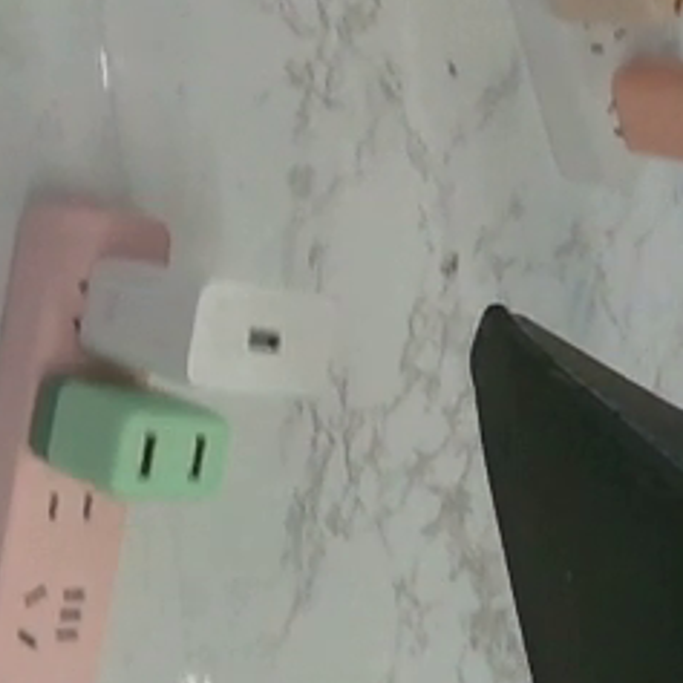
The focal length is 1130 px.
Q1. If someone meant to list the white adapter and the pink power strip from right to left but mistakenly went left to right, which would they name first, the white adapter or the pink power strip?
A1. The pink power strip

Q2. Which way should the gripper drift, left or right, to steer clear of the pink power strip?
A2. Right

Q3. If the green plug were pushed a little toward the left edge of the frame, would it get farther from the centre?
A3. Yes

Q4. If you stood in front of the camera, facing it, which way, left or right, would you turn your head to look straight at the white adapter?
A4. Right

Q5. Where should a highlight box go to cover the green plug, left or right?
A5. Left

